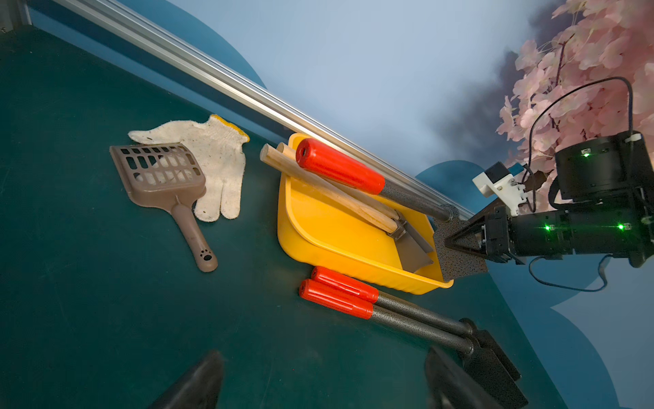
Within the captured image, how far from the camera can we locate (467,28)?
0.395 metres

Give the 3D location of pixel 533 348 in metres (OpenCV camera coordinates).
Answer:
(0.573, 0.317, 0.618)

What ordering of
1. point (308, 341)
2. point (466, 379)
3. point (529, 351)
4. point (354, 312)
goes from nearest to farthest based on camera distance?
point (466, 379) < point (308, 341) < point (354, 312) < point (529, 351)

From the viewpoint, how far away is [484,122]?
1.712ft

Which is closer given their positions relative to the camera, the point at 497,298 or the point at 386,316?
the point at 386,316

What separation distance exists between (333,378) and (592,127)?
1.761ft

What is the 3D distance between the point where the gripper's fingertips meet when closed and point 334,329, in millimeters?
231

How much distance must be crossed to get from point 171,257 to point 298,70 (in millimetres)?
358

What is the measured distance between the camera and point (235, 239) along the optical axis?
0.999 feet

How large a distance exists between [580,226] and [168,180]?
474mm

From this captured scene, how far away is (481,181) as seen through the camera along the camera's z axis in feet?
1.147

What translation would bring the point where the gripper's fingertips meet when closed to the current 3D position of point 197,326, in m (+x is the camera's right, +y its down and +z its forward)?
(-0.125, 0.046, 0.134)

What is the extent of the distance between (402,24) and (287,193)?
0.340 metres

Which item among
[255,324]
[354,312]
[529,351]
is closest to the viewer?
[255,324]

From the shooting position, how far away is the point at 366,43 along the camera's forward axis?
0.397m

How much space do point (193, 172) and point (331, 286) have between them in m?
0.234

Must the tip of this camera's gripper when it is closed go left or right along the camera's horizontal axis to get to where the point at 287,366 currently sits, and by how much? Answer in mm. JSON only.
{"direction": "left", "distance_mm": 38}

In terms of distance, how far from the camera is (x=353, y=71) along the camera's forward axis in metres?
0.425

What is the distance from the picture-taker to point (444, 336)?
38.6 cm

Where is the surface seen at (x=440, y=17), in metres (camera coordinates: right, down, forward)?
(0.197, -0.321, 0.382)

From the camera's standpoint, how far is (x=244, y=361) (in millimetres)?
234

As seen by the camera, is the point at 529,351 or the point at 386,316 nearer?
the point at 386,316

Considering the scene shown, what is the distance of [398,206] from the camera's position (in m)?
0.522

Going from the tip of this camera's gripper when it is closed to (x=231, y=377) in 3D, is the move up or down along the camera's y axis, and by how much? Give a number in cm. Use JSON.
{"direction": "down", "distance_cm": 8.8}

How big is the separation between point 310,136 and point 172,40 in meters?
0.239

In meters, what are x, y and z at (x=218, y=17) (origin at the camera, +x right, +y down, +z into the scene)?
(-0.160, -0.296, 0.352)

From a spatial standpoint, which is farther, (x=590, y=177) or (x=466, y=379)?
(x=590, y=177)
